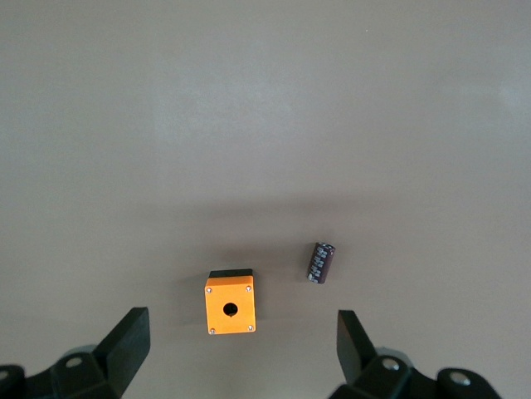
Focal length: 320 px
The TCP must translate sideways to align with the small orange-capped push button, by 4.3 cm left.
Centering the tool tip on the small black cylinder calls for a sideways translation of 10.4 cm right.
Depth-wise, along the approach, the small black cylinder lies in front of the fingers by 34.2 cm.
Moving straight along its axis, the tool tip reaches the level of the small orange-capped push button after 30.3 cm.
